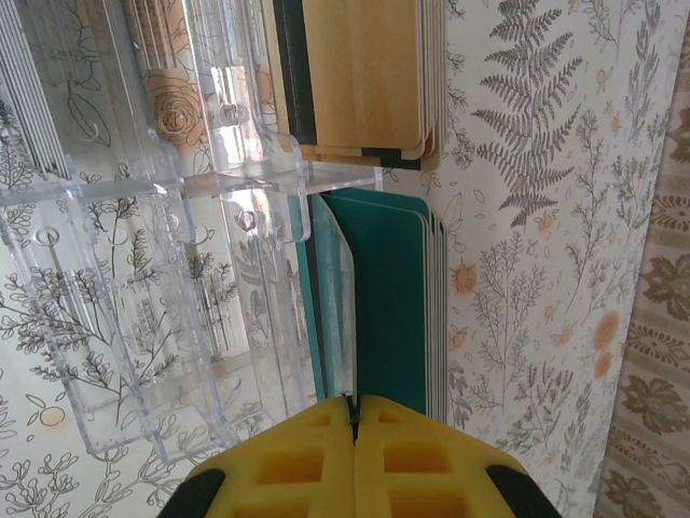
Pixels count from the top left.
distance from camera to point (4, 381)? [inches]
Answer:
That's 6.5 inches.
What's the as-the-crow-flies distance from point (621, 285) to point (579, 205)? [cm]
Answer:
About 12.0 centimetres, straight-line.
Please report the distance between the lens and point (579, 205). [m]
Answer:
Point (579, 205) sits about 0.321 metres away.
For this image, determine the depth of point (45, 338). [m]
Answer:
It's about 0.169 metres away.
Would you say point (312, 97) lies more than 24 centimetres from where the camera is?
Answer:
no
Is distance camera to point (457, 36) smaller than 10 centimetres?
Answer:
no
